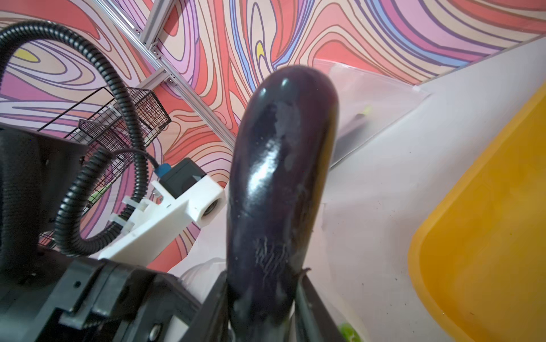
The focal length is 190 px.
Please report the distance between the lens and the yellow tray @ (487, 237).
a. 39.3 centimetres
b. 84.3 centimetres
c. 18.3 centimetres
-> c. 18.3 centimetres
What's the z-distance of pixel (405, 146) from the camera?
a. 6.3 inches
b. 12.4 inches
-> b. 12.4 inches
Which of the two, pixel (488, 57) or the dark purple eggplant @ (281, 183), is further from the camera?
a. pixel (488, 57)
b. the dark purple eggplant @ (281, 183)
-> a. pixel (488, 57)
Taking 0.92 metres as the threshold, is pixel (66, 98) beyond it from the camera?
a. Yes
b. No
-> b. No
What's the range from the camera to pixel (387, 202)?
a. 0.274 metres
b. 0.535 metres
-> a. 0.274 metres
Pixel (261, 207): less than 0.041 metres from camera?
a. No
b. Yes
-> a. No
